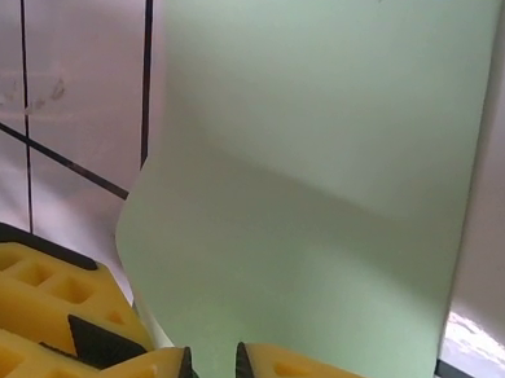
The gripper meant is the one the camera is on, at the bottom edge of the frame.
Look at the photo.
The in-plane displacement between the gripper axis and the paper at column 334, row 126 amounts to 2.7 cm to the right and 3.2 cm up.
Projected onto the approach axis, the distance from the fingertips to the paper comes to 4.2 cm.
